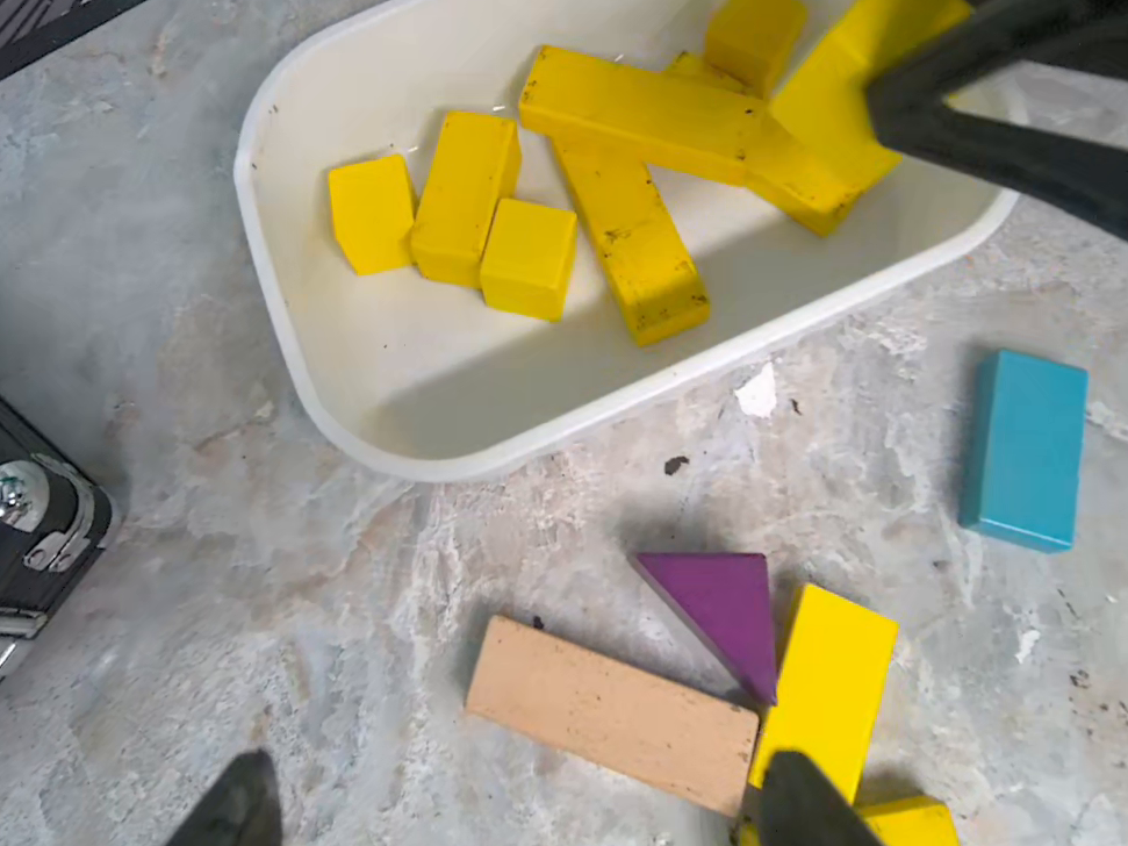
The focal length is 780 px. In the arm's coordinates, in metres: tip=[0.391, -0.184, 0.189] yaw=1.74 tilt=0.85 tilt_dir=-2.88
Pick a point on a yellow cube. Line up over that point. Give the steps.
Yellow cube: at (534, 231)
Spot straight below the gripper: (575, 710)
Error right in the image ≈ -0.009 m
Error up in the image ≈ 0.150 m
Image right, in the arm's axes = (cos(yaw), sin(yaw)) = (cos(1.74), sin(1.74)) = (-0.168, 0.986)
Image up, in the arm's axes = (-sin(yaw), cos(yaw)) = (-0.986, -0.168)
Move = error right × image right + error up × image up = -0.009 × (-0.168, 0.986) + 0.150 × (-0.986, -0.168) = (-0.146, -0.034) m
Target = tip + move = (0.391, -0.184) + (-0.146, -0.034) = (0.245, -0.218) m
Length of the move = √((-0.146)² + (-0.034)²) = 0.150 m
Lined up to begin with (within 0.02 m)? 0.150 ≥ 0.02, so no
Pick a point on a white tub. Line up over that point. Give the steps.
White tub: at (442, 387)
Spot straight below the gripper: (575, 710)
Error right in the image ≈ -0.048 m
Error up in the image ≈ 0.106 m
Image right, in the arm's axes = (cos(yaw), sin(yaw)) = (cos(1.74), sin(1.74)) = (-0.168, 0.986)
Image up, in the arm's axes = (-sin(yaw), cos(yaw)) = (-0.986, -0.168)
Move = error right × image right + error up × image up = -0.048 × (-0.168, 0.986) + 0.106 × (-0.986, -0.168) = (-0.096, -0.065) m
Target = tip + move = (0.391, -0.184) + (-0.096, -0.065) = (0.295, -0.249) m
Length of the move = √((-0.096)² + (-0.065)²) = 0.116 m
Lined up to begin with (within 0.02 m)? 0.116 ≥ 0.02, so no
